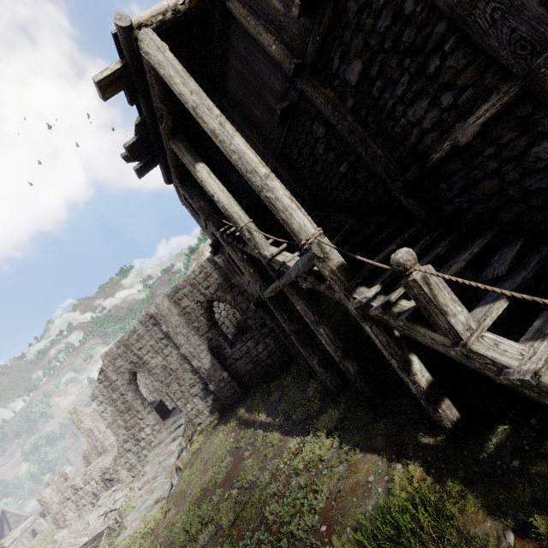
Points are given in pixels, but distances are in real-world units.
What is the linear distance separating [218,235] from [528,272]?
7.79 meters

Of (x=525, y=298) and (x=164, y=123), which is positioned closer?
(x=525, y=298)

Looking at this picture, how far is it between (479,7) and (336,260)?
3268 millimetres

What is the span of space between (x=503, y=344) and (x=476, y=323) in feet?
1.03

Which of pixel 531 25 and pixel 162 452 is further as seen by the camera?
pixel 162 452

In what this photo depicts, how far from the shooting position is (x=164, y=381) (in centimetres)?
1641

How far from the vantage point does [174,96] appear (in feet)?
20.1

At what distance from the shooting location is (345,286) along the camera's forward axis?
4.47 m

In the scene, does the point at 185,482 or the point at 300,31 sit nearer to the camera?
the point at 300,31

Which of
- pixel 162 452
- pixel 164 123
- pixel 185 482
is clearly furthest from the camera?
pixel 162 452

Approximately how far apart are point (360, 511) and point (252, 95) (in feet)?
29.7

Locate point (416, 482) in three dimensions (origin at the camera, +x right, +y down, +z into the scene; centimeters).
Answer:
(218, 319, 419)

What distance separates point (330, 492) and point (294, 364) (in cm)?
899

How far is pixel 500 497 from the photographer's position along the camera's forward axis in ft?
10.8

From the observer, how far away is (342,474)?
532 cm

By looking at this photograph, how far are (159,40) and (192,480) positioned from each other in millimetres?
15083

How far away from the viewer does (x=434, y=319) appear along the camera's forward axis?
3240mm

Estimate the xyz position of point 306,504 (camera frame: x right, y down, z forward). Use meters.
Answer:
(0.64, 4.51, 5.36)

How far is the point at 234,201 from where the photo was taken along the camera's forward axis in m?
7.07

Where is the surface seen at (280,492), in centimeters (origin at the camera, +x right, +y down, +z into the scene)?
(15, 514, 643)

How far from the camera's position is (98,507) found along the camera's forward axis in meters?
15.8

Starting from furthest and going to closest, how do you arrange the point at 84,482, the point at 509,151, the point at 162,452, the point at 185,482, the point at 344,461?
the point at 84,482 → the point at 162,452 → the point at 185,482 → the point at 344,461 → the point at 509,151

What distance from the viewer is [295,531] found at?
5109 mm
